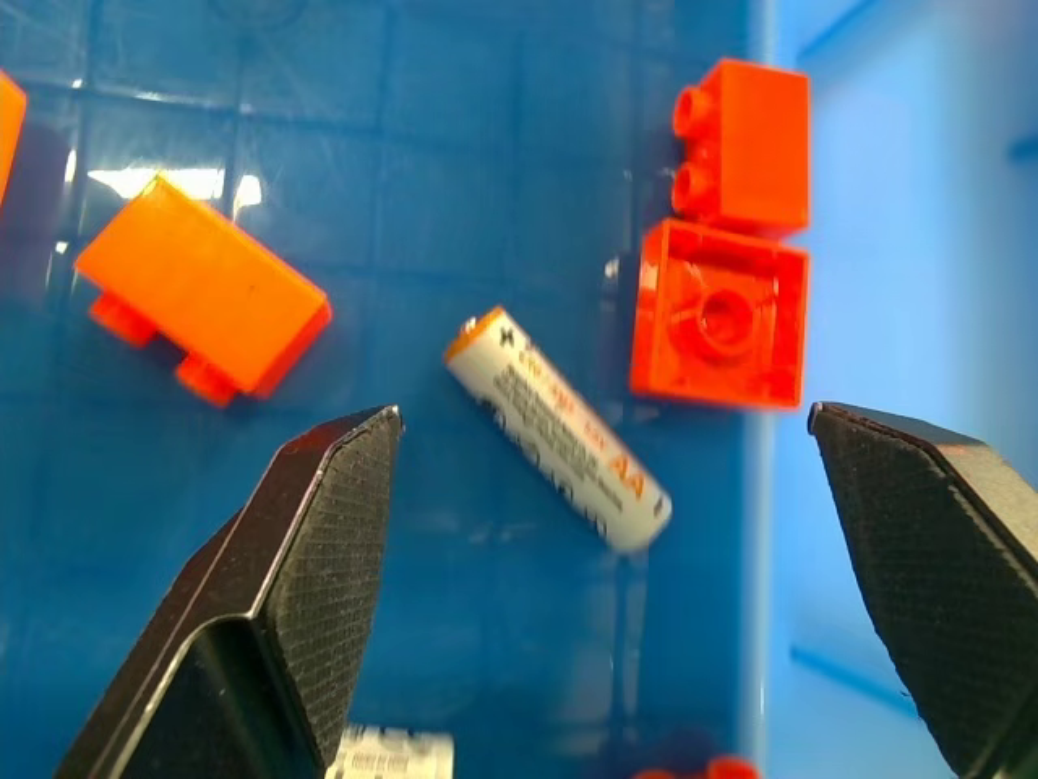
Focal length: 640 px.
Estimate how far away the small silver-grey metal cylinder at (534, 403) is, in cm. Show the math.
Real size ≈ 5.4 cm
Edges: (464, 325), (655, 539)
Size in the image = √((655 - 464)² + (539 - 325)²) = 287 px
Distance from the camera = focal length · real size / size in the image = 640 · 5.4 / 287 = 12.0 cm
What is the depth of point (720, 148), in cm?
12.7
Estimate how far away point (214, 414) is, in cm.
11.7
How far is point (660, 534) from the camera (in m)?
0.131
